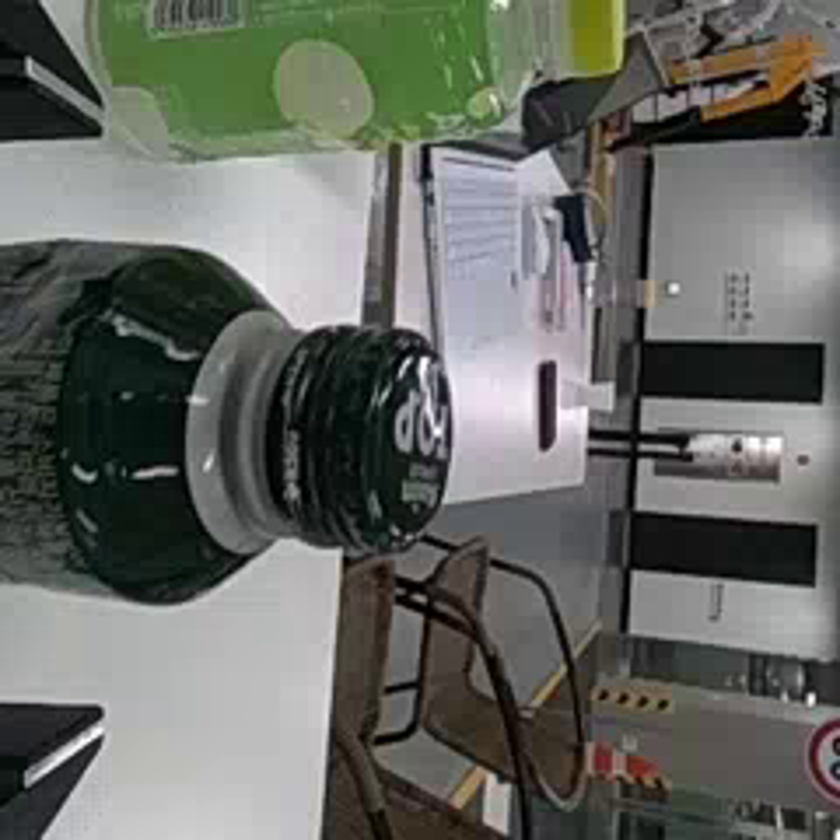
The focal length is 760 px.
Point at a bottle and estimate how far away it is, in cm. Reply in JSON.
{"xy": [110, 428], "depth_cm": 11.0}
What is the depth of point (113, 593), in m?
0.122
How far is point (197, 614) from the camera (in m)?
0.283
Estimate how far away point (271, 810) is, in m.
0.337
